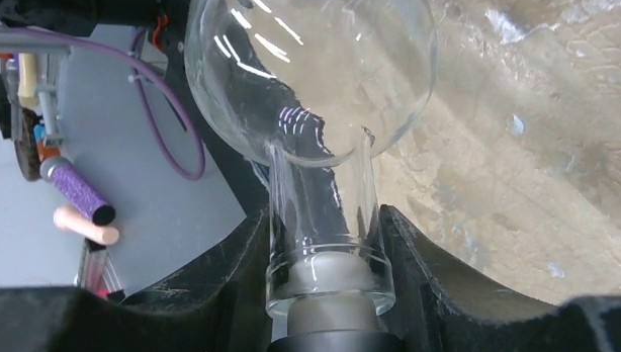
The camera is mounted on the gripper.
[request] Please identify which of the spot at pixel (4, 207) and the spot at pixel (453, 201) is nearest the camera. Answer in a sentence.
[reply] The spot at pixel (453, 201) is nearer the lens.
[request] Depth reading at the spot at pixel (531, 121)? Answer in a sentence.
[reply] The depth is 19.9 centimeters.
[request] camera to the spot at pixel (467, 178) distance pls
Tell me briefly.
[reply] Looks like 23.0 centimeters.
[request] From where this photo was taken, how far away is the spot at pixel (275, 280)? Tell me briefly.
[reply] Around 11.1 centimeters.
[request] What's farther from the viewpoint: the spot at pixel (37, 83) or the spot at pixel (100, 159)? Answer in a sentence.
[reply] I'd go with the spot at pixel (37, 83).
